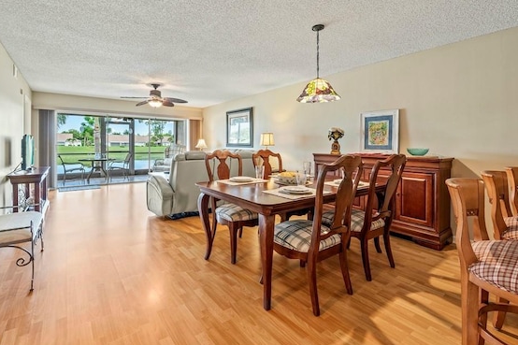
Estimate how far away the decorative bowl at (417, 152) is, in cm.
316.7
